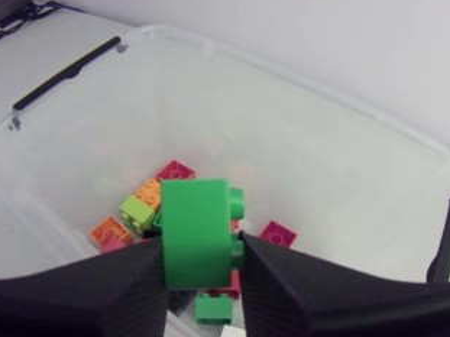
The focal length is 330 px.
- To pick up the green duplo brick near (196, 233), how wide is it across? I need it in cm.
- 2.1 cm.
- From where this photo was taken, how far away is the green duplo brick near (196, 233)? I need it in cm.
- 9.2 cm.
